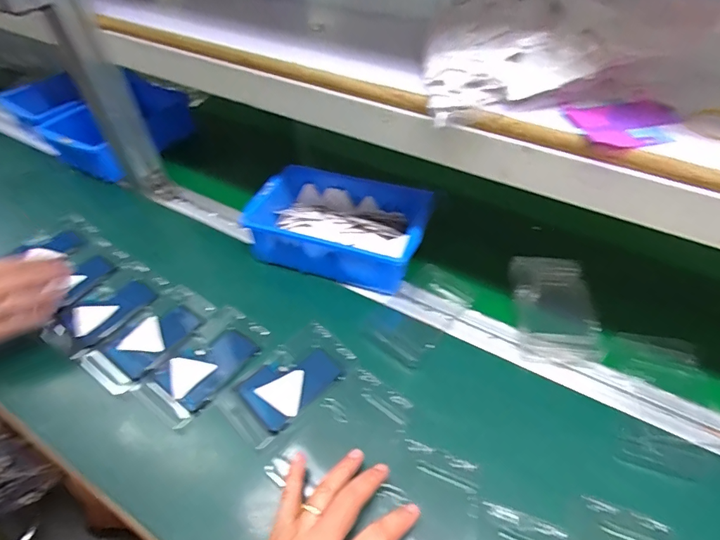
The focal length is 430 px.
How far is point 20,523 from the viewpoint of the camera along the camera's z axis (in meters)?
0.870

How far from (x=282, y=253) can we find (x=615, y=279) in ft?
1.380

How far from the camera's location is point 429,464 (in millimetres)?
370

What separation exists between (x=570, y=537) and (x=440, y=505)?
9.8 centimetres

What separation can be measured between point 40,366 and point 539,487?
0.499 m

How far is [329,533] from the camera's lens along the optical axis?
301mm

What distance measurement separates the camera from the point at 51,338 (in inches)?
18.07

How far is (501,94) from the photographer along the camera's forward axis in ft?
1.060

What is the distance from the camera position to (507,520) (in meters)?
0.340

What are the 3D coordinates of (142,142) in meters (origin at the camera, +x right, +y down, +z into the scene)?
(-0.358, -0.209, 0.713)

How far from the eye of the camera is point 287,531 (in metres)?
0.315

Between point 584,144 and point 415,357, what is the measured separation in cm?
24.0

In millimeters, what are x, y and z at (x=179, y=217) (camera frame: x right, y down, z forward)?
(-237, -70, 570)

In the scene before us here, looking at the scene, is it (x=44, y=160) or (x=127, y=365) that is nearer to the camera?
(x=127, y=365)

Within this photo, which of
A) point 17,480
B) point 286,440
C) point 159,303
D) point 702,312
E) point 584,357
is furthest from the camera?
point 17,480

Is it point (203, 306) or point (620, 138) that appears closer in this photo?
point (620, 138)

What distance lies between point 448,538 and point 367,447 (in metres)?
0.094

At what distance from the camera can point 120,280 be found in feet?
1.689

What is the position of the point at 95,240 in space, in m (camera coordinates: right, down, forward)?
(-0.344, -0.038, 0.562)

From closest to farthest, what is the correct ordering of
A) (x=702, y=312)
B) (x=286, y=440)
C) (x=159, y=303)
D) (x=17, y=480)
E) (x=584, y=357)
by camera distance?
(x=286, y=440) < (x=584, y=357) < (x=159, y=303) < (x=702, y=312) < (x=17, y=480)

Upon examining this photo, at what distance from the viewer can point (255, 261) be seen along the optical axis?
0.536 m

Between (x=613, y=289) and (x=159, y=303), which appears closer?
(x=159, y=303)

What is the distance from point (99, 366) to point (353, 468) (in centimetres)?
28.7
